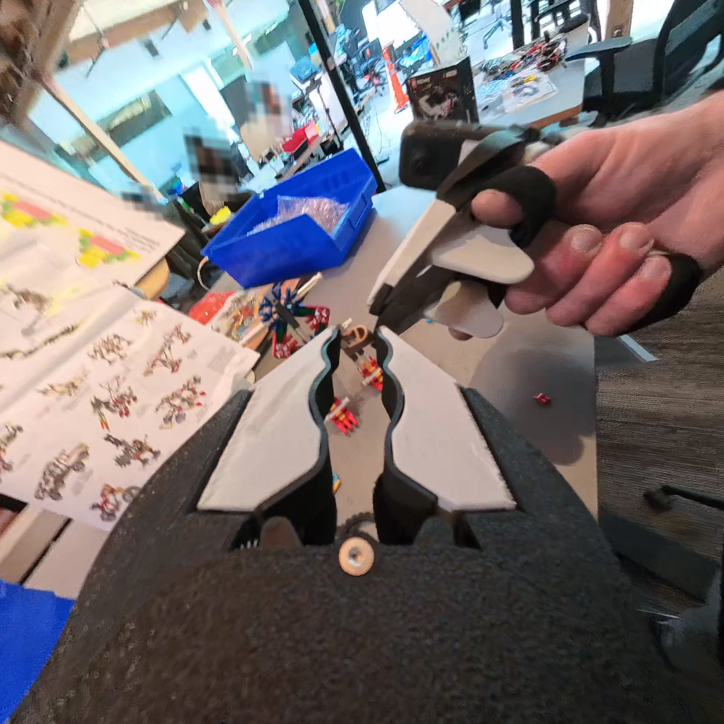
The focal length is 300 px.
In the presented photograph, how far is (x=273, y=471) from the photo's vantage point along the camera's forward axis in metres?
0.069

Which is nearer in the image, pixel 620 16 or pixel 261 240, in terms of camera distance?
pixel 261 240

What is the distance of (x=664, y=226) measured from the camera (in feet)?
0.519

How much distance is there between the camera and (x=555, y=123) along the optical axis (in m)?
1.236

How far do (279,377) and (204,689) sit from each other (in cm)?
7.2

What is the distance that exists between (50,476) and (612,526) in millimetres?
1211

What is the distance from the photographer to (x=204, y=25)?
495.4 centimetres

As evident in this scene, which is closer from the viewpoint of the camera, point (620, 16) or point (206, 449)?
point (206, 449)

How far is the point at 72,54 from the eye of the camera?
4.615 metres

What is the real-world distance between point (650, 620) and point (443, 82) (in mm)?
1996

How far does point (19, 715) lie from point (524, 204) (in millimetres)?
200

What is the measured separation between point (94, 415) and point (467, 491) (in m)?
0.302

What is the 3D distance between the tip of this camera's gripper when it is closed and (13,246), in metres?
0.415

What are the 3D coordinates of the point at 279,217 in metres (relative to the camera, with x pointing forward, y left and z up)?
(0.613, 0.167, 0.292)

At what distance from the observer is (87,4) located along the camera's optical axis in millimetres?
4228

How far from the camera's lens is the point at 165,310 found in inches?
11.79

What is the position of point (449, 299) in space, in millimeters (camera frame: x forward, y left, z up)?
(186, -54, 38)

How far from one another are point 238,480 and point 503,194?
160 millimetres

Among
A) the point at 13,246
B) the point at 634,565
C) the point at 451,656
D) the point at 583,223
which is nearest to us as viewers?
the point at 451,656

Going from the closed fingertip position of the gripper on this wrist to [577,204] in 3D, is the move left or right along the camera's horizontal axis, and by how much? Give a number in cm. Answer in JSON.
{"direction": "right", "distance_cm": 11.5}

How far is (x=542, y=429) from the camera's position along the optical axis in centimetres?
21.9

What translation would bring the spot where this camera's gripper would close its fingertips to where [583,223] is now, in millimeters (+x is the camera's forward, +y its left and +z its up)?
(18, -123, 62)

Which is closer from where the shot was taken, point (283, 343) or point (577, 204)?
point (577, 204)

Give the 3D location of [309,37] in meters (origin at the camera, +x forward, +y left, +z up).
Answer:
(4.022, 0.701, 4.296)

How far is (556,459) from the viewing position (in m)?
0.204

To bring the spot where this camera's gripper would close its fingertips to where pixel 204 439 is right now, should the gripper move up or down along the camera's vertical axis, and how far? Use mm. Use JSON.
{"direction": "down", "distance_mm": 35}

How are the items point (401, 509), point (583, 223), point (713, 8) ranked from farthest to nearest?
point (713, 8)
point (583, 223)
point (401, 509)
